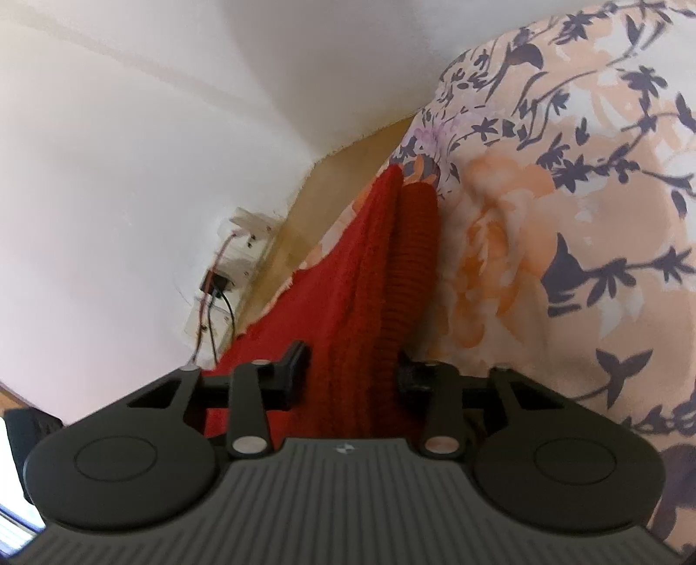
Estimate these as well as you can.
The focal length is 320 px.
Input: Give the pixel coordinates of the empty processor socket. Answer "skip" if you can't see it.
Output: skip
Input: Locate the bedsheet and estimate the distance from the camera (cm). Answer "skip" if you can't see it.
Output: (566, 217), 10.4 centimeters
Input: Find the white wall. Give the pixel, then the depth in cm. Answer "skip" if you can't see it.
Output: (131, 152), 48.5 centimeters
